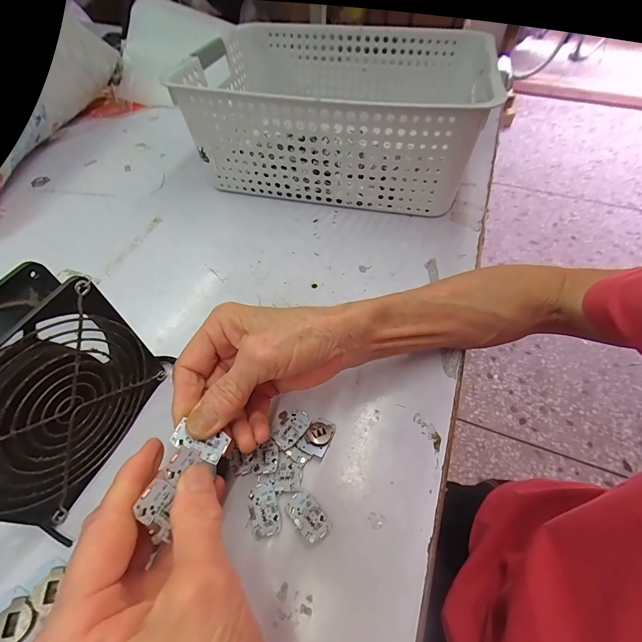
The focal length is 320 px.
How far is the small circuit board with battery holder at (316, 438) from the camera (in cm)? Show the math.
Opposite edges: (325, 420), (308, 454)
True size ~ 2.7 cm
Size in pixels = sqrt((325 - 308)**2 + (454 - 420)**2) = 38 px
Depth = focal length * true size / size in pixels = 320 * 2.7 / 38 = 22.7 cm
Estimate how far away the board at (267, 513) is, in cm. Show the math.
Opposite edges: (258, 484), (269, 537)
True size ~ 3.5 cm
Size in pixels = sqrt((269 - 258)**2 + (537 - 484)**2) = 54 px
Depth = focal length * true size / size in pixels = 320 * 3.5 / 54 = 20.7 cm
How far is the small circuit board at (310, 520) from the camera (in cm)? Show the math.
Opposite edges: (293, 494), (324, 537)
True size ~ 3.4 cm
Size in pixels = sqrt((324 - 293)**2 + (537 - 494)**2) = 53 px
Depth = focal length * true size / size in pixels = 320 * 3.4 / 53 = 20.5 cm
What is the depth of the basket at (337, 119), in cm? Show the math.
Opposite edges: (165, 83), (507, 96)
True size ~ 45.6 cm
Size in pixels = sqrt((507 - 165)**2 + (96 - 83)**2) = 342 px
Depth = focal length * true size / size in pixels = 320 * 45.6 / 342 = 42.7 cm
